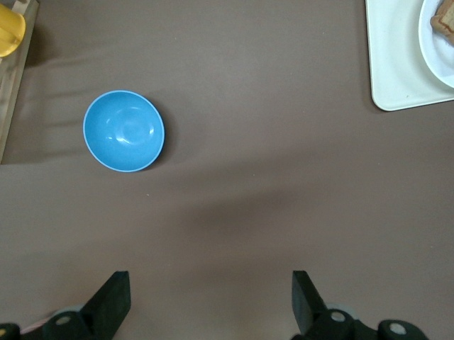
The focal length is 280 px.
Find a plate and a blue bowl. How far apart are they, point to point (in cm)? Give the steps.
Plate: pixel (437, 49), depth ≈ 46.6 cm
Blue bowl: pixel (123, 127), depth ≈ 48.9 cm
Gap across the image ≈ 55.8 cm
Depth gap = 48.9 - 46.6 = 2.3 cm
Distance = √(gap across the image² + depth gap²) = √(55.8² + 2.3²) = 55.8 cm
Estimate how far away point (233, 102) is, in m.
0.492
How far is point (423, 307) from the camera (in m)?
0.578
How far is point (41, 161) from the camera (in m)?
0.518
